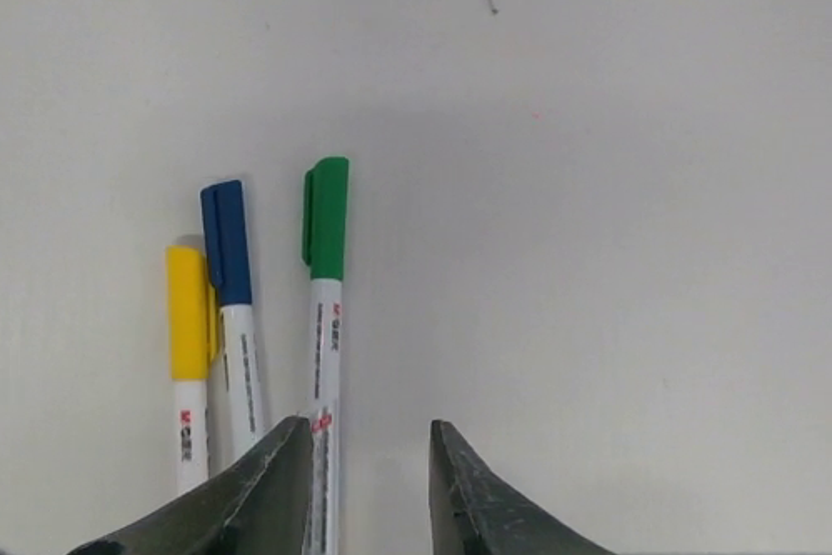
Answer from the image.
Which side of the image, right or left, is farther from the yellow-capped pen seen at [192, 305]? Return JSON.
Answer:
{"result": "right"}
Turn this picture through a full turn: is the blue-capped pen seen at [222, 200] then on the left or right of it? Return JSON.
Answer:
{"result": "left"}
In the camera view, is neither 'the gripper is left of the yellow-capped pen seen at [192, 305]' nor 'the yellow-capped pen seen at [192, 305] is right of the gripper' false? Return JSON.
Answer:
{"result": "no"}
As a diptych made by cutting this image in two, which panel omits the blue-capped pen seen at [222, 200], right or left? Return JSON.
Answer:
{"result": "right"}
